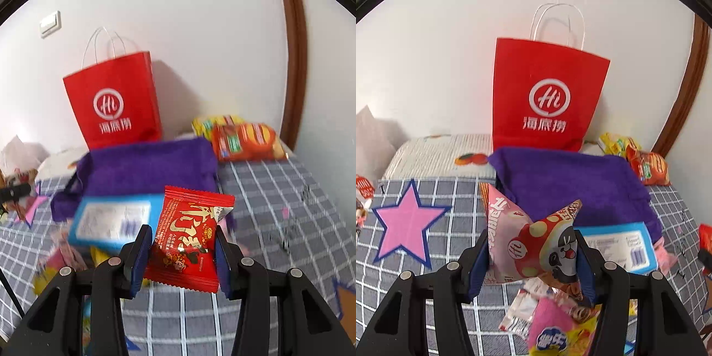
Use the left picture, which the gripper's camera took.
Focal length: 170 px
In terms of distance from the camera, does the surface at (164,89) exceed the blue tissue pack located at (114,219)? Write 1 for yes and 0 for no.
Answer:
1
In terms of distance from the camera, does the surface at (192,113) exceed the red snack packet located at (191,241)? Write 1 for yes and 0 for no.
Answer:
1
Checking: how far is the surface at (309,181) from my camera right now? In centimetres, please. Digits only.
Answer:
31.5
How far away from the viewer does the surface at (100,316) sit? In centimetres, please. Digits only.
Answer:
3.8
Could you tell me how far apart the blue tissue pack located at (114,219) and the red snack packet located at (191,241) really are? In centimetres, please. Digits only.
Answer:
16.4
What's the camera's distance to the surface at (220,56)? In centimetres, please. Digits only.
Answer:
40.6
